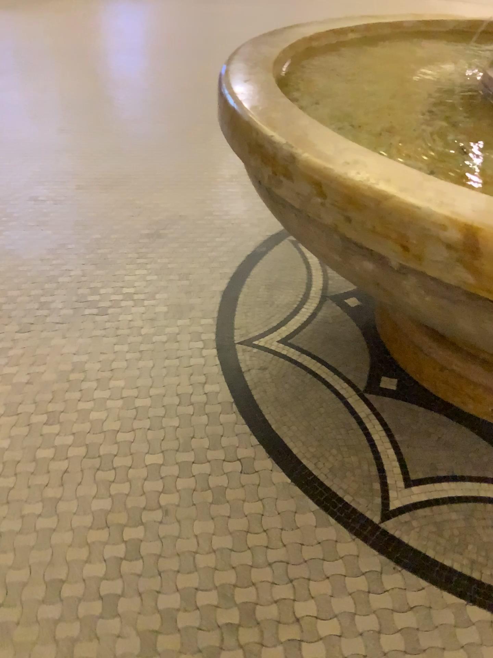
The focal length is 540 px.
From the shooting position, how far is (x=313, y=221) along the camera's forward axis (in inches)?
38.6

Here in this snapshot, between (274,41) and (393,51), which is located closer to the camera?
(274,41)

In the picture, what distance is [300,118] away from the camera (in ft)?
3.56

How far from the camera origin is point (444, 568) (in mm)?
1188

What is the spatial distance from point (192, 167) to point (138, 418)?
1.73 meters

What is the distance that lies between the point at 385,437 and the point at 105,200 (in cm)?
170

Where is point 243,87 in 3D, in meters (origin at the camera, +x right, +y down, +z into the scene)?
(0.00, -0.53, 1.23)

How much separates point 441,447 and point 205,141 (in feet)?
7.54

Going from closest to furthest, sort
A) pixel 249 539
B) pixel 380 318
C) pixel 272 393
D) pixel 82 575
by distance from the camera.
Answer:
pixel 82 575, pixel 249 539, pixel 272 393, pixel 380 318

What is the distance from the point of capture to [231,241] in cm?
225

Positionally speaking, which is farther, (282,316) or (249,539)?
(282,316)

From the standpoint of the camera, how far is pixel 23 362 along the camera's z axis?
1647 mm

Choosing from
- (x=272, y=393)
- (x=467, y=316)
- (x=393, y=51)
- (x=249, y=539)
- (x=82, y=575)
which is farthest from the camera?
(x=393, y=51)

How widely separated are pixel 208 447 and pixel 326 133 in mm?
833

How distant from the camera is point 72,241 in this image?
2.21 metres

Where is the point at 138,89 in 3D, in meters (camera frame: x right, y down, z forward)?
(-0.75, -1.63, 3.82)

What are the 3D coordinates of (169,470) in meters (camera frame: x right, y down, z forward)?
(-0.19, 0.37, 1.36)

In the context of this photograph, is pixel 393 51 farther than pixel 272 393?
Yes

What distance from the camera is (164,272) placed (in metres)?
2.06

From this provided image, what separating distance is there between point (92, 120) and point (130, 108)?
0.33 m

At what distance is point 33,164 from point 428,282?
8.14 feet

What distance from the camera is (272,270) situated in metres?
2.09

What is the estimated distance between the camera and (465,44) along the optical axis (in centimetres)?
202
